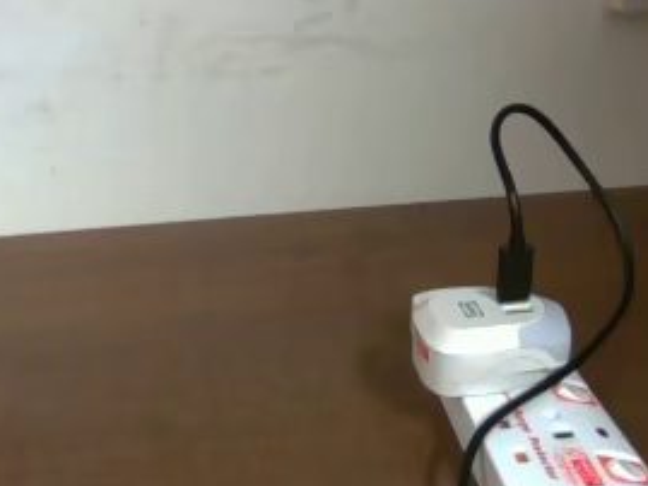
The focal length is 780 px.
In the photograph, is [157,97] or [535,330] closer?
[535,330]

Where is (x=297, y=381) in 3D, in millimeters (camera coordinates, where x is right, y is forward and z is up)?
(-15, 418, -75)

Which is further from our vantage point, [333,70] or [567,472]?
[333,70]

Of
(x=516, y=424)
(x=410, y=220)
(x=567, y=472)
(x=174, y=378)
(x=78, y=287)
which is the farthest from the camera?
(x=410, y=220)

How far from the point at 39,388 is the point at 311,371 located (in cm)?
15.0

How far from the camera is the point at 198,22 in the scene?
0.558 m

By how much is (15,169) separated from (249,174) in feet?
0.585

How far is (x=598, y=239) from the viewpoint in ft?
1.898

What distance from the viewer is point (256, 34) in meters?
0.568

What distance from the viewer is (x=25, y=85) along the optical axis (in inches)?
21.92

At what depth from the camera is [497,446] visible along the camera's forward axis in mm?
333

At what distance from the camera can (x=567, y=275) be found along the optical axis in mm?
529

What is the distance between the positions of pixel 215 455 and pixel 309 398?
63mm

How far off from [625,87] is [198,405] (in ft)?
1.385

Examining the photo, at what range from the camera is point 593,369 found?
0.433m

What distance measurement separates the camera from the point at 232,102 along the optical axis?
586mm

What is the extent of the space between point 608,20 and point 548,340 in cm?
33.2

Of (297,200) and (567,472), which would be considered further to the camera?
(297,200)

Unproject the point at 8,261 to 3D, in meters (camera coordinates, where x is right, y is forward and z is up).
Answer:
(-0.232, 0.557, -0.013)

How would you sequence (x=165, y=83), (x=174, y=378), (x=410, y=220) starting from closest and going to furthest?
(x=174, y=378), (x=165, y=83), (x=410, y=220)

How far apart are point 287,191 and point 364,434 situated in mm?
282

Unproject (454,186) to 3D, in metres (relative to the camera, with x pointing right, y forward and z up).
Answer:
(0.102, 0.643, 0.044)

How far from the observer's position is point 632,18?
0.606 metres
